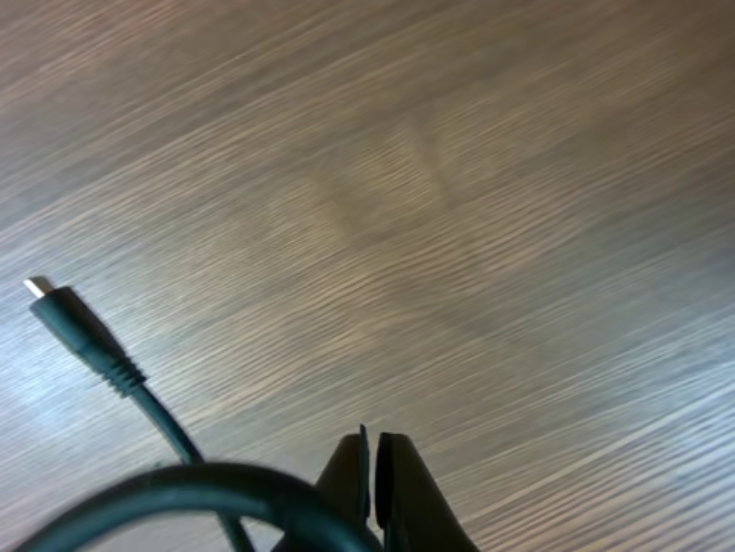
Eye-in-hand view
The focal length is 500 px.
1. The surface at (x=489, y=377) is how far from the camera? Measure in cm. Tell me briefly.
From the viewpoint of this photo, the surface at (x=489, y=377) is 28.5 centimetres away.
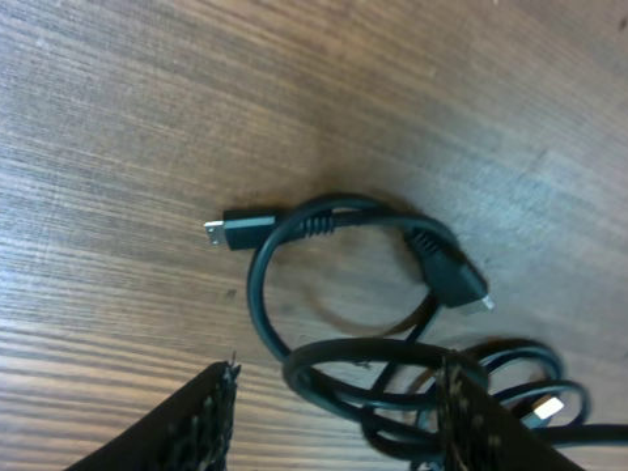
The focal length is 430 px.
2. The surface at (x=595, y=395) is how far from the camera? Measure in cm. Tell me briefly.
From the viewpoint of this photo, the surface at (x=595, y=395) is 26.5 centimetres away.
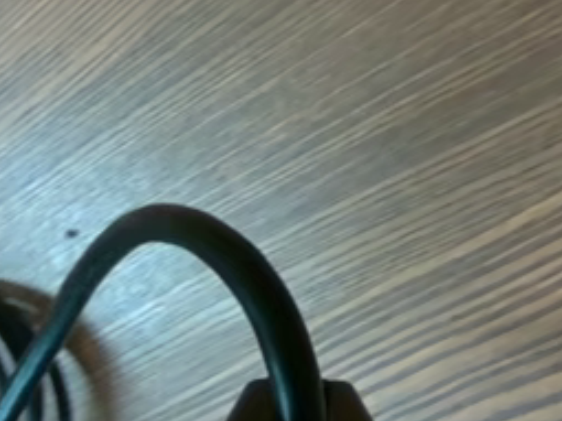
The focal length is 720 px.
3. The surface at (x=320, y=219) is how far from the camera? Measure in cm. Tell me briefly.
From the viewpoint of this photo, the surface at (x=320, y=219) is 24.2 centimetres away.
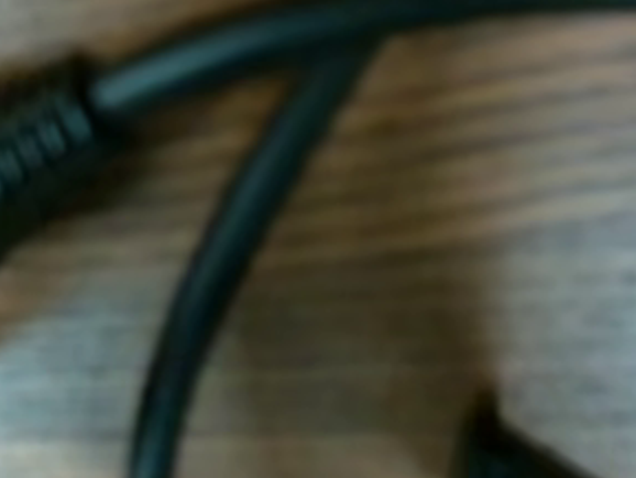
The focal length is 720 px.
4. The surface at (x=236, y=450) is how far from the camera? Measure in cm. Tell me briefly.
From the viewpoint of this photo, the surface at (x=236, y=450) is 10.5 centimetres away.
